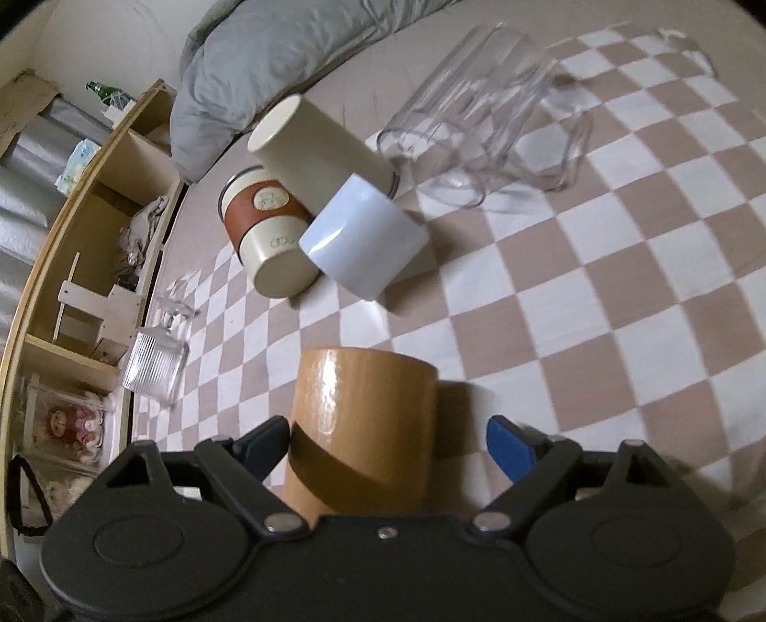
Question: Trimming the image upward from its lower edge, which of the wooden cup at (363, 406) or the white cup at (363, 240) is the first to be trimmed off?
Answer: the wooden cup

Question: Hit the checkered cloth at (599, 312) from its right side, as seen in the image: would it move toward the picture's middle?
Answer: yes

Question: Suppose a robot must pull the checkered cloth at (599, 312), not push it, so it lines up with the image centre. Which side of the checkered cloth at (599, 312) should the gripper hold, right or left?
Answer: left

